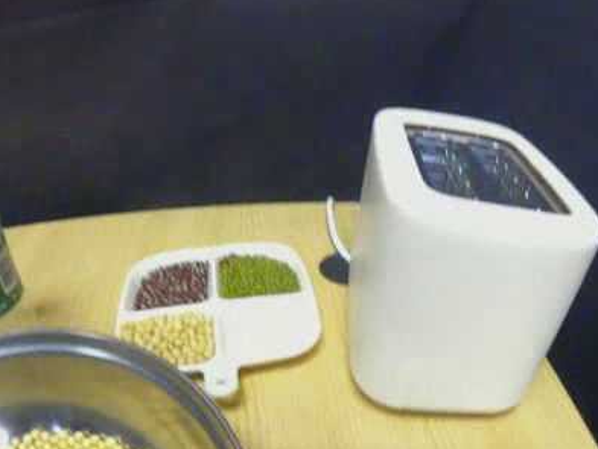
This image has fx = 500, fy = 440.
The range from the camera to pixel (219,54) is 21.5 inches.
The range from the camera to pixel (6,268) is 11.8 inches.
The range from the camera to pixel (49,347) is 9.5 inches.
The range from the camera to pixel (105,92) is 22.1 inches.
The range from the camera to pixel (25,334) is 9.7 inches.
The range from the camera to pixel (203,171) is 24.4 inches.
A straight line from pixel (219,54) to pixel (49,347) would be 17.1 inches long.
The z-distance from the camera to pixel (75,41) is 20.6 inches.
